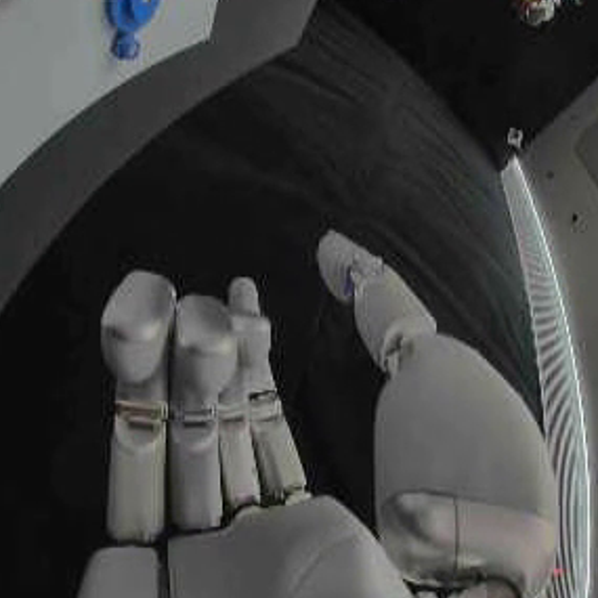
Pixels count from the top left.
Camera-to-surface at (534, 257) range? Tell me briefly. The camera is 1.74 meters from the surface at (534, 257).
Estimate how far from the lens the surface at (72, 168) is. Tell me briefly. Depth: 0.23 meters.
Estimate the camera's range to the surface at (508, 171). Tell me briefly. It's about 2.37 meters away.
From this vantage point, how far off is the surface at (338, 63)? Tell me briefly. Somewhere near 1.51 meters.
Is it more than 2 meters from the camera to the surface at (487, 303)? no
